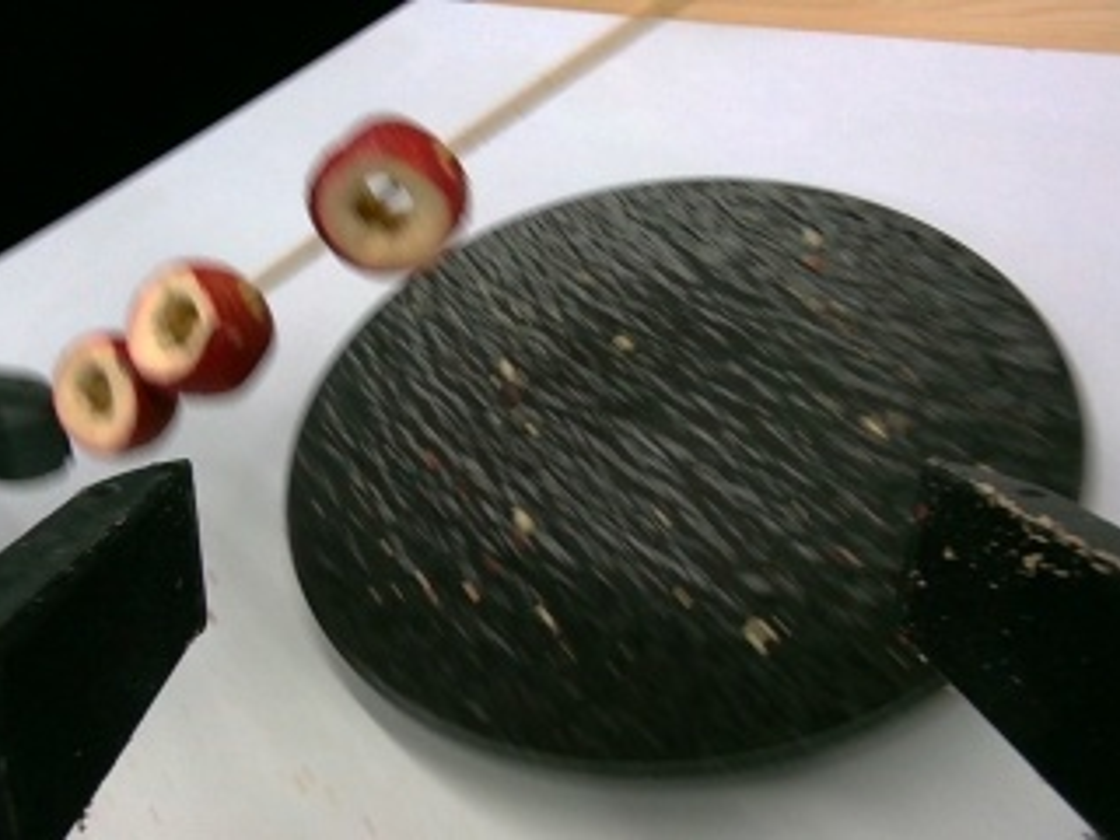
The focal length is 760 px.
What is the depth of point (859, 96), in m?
0.314
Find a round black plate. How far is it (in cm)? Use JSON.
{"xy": [642, 404], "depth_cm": 22.6}
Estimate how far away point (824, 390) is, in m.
0.208
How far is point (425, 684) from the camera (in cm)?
17.7
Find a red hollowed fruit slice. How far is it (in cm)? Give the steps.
Position in the image: (390, 183)
Endpoints: (336, 252), (443, 146)
Span in pixels = √((443 - 336)² + (252 - 146)²) = 151 px
Real span ≈ 2.8 cm
Depth = focal length · real span / span in pixels = 760 · 2.8 / 151 = 14.1 cm
